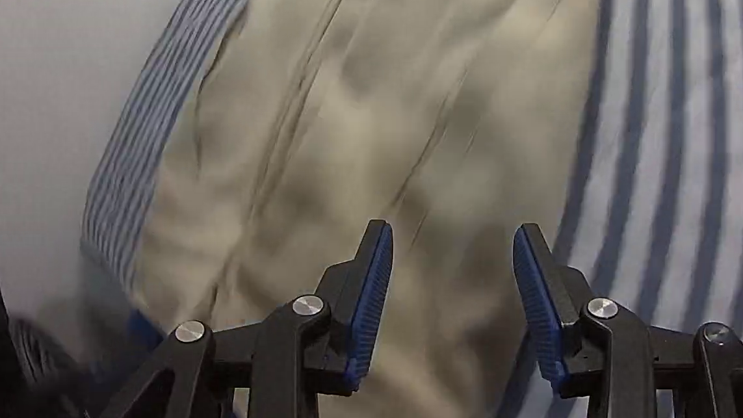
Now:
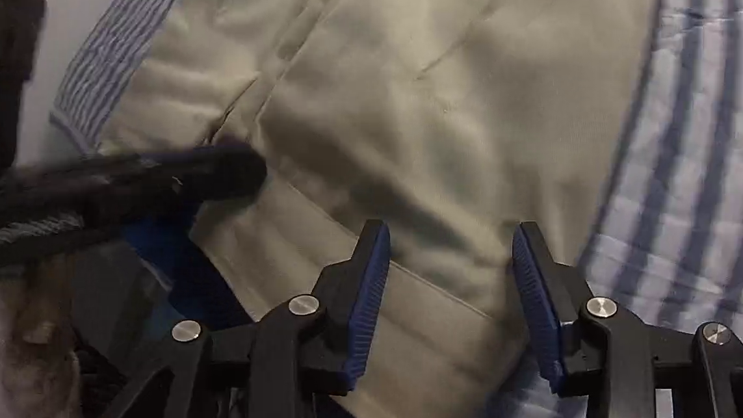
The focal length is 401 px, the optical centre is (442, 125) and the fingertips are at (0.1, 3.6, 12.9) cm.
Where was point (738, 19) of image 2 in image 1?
[685, 115]
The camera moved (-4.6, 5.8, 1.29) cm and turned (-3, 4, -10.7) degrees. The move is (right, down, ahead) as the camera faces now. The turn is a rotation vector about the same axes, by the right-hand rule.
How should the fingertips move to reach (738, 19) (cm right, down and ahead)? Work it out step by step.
Match in image 1: (685, 115)
Lens distortion: too large to triangulate
Depth by eye ≈ 14.9 cm
Right of the camera ≈ 14.2 cm
Down from the camera ≈ -5.1 cm
From the fingertips = (right, down, depth) - fingertips = (14.2, -5.1, 14.9) - (0.1, 3.6, 12.9) = (14.1, -8.7, 2.0) cm
Would the fingertips close on that exact spot? no
